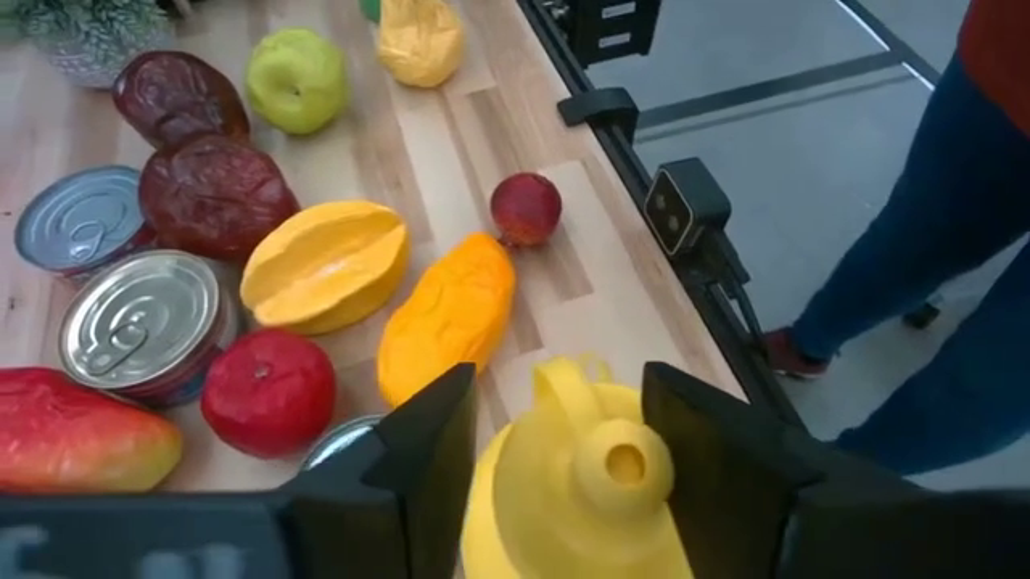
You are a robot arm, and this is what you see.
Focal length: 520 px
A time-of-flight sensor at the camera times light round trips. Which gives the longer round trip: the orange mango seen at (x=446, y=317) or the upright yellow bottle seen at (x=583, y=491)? The orange mango.
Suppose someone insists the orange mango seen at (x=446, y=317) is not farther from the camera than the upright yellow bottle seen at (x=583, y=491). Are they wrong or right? Wrong.
